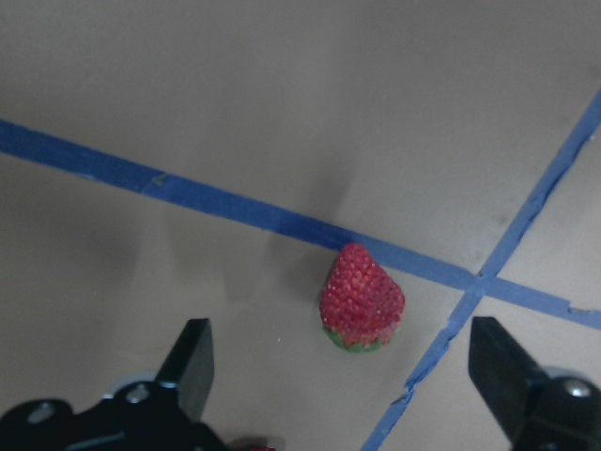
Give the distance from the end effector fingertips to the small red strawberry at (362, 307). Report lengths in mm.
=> 14 millimeters.
